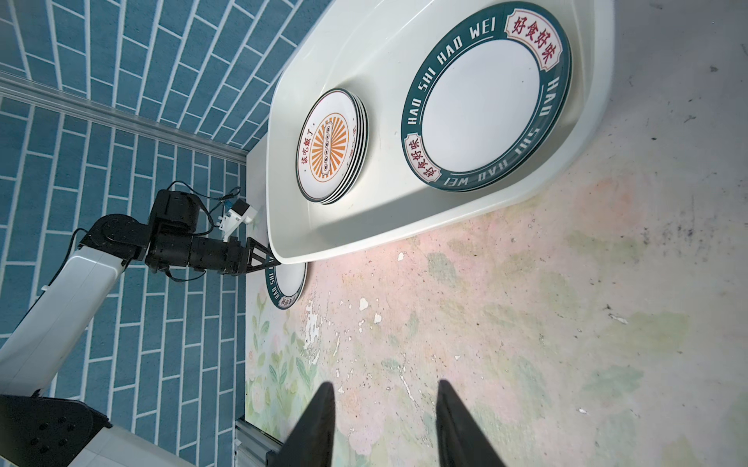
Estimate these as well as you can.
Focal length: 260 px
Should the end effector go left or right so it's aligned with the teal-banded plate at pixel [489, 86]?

Looks like right.

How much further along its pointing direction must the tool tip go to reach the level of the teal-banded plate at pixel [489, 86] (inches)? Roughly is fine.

10 inches from the fingertips.

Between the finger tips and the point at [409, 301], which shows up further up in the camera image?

The point at [409, 301] is further up in the camera image.

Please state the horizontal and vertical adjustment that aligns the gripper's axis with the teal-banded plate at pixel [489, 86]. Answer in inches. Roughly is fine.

Move 5 inches to the right and 4 inches up.

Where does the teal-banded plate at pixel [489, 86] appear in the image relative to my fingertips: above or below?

The teal-banded plate at pixel [489, 86] appears above the fingertips in the image.

